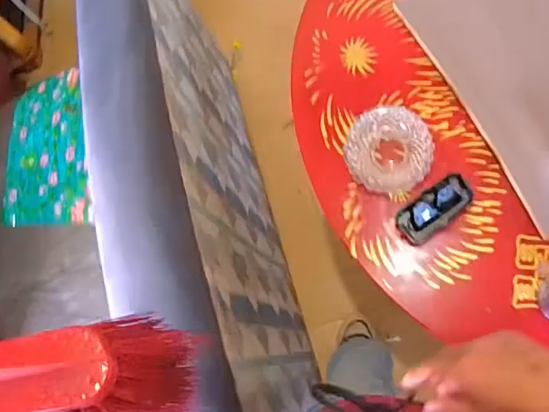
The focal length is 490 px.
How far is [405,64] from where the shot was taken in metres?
0.703

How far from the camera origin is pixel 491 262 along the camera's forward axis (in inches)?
23.80

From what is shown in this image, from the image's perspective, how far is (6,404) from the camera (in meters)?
0.249

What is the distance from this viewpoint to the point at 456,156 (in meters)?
0.638

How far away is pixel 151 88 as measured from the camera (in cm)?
69.1

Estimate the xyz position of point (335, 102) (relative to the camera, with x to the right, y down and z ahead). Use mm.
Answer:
(91, -154, 717)

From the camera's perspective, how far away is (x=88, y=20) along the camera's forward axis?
742mm

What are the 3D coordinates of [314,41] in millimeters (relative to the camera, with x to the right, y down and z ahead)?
(63, -263, 752)

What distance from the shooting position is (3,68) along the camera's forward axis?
1394mm

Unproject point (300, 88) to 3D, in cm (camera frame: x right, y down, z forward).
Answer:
(4.0, -18.3, 74.4)

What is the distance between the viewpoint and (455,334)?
594 millimetres

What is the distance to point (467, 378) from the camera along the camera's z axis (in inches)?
12.67
